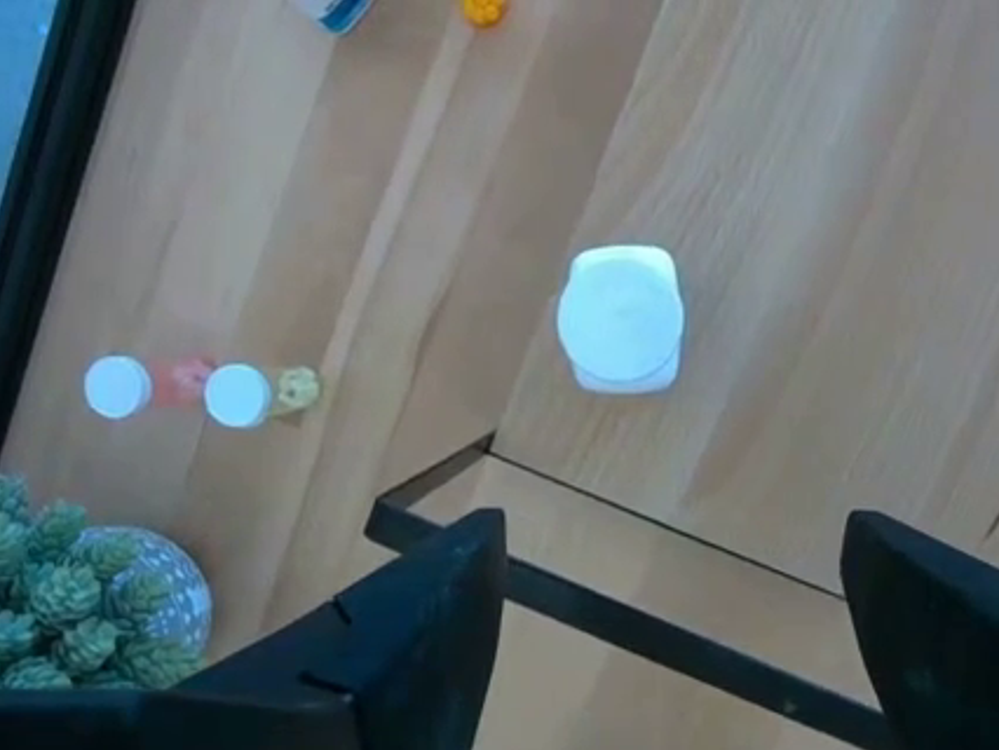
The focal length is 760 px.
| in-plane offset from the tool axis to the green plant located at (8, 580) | 0.246 m to the left, then 0.104 m down. |
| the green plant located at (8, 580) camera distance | 0.297 m. |
